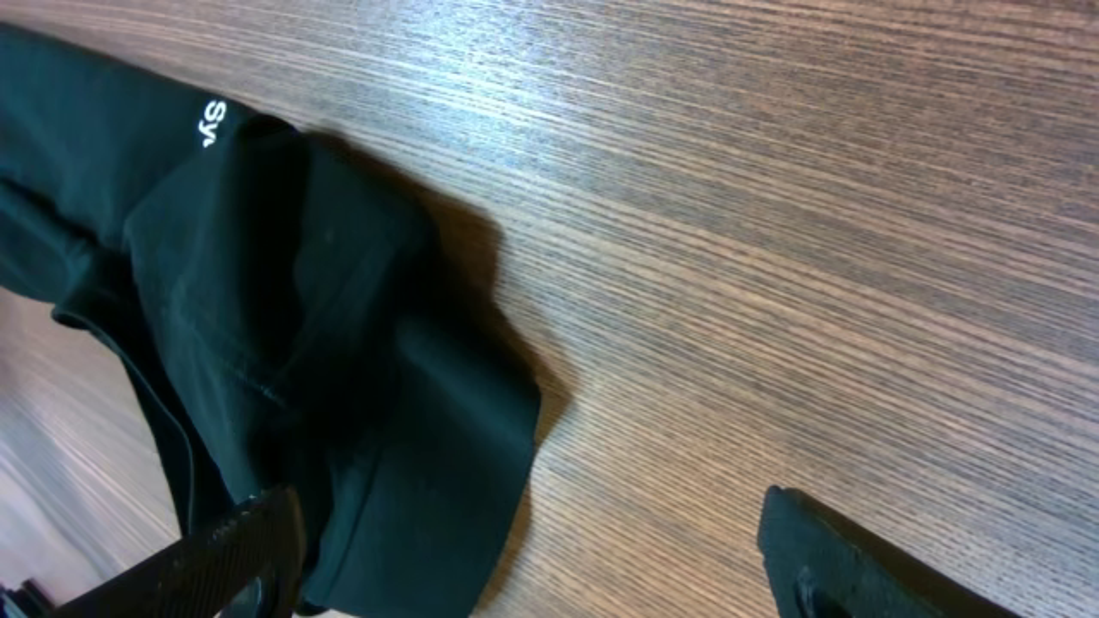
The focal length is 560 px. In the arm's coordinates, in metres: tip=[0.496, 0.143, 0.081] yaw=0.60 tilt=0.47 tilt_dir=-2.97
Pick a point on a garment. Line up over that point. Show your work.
Garment: pixel (212, 246)
Where the gripper would land: (667, 359)
Offset right in the picture: about -0.158 m
Offset up in the picture: about 0.029 m
Picture right, in the arm's axes = (cos(yaw), sin(yaw)) = (cos(0.60), sin(0.60)) = (0.825, 0.565)
Picture up, in the arm's axes = (-sin(yaw), cos(yaw)) = (-0.565, 0.825)
Move = offset right * picture right + offset up * picture up = -0.158 * (0.825, 0.565) + 0.029 * (-0.565, 0.825) = (-0.147, -0.065) m
New position = tip + move = (0.496, 0.143) + (-0.147, -0.065) = (0.349, 0.078) m
Length of the move = sqrt((-0.147)^2 + (-0.065)^2) = 0.161 m
Already lined up (within 0.02 m)? 0.161 >= 0.02, so no
